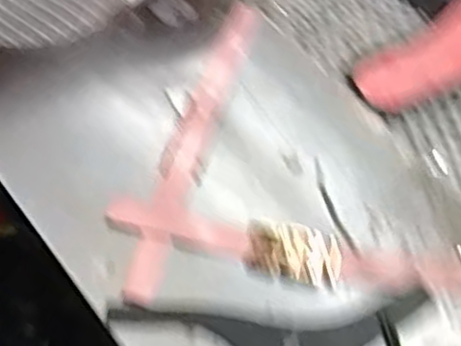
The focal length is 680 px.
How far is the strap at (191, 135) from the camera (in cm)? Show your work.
Opposite edges: (246, 5), (133, 303)
Real span ≈ 23.5 cm
Span in pixels = √((246 - 133)² + (303 - 5)²) = 319 px
Depth = focal length · real span / span in pixels = 680 · 23.5 / 319 = 50.1 cm
